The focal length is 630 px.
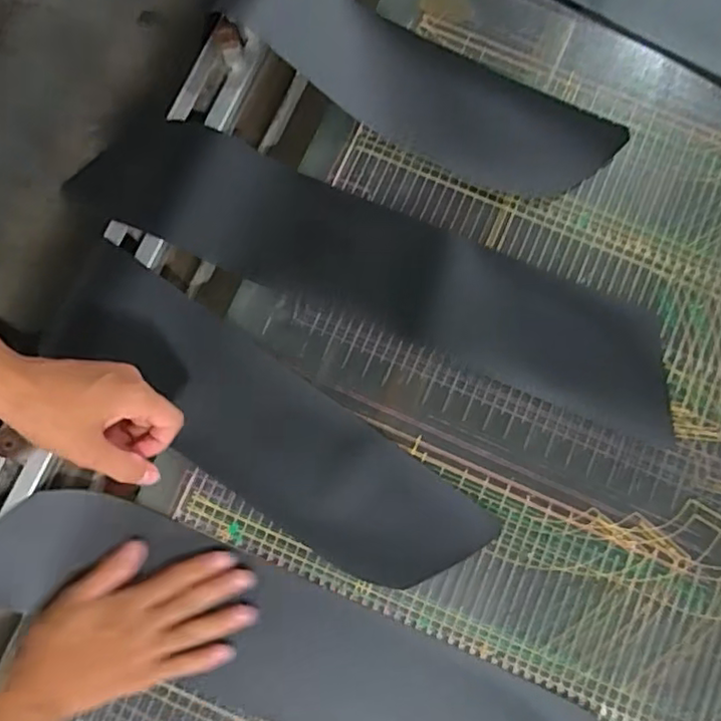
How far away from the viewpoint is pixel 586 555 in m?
0.55

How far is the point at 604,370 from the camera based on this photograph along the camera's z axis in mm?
575

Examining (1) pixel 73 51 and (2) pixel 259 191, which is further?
(1) pixel 73 51

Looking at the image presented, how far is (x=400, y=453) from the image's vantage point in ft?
1.83

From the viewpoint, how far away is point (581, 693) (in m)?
0.52

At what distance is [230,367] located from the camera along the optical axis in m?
0.57

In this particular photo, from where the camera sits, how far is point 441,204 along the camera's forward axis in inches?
23.92

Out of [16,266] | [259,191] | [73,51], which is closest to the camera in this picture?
[259,191]

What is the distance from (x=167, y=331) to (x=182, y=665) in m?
0.28

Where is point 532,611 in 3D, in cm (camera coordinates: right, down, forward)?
(14.7, 21.4, 53.9)

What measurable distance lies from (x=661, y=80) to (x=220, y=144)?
1.455 feet

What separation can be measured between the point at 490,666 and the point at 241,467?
0.27 metres

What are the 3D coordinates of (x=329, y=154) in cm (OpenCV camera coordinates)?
(-2.9, -19.7, 60.2)

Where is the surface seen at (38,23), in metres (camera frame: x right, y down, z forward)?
(-0.759, -0.795, 1.486)

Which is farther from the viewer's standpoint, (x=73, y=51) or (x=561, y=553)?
(x=73, y=51)

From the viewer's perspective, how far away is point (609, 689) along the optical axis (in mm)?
528

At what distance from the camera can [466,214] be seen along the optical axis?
604 millimetres

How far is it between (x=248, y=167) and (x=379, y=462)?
29.6 centimetres

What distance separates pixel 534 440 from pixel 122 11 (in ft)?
4.51

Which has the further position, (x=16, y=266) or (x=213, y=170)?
(x=16, y=266)

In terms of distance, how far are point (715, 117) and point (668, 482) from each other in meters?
0.37

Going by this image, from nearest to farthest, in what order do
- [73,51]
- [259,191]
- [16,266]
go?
[259,191], [16,266], [73,51]

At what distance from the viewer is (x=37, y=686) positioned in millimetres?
469
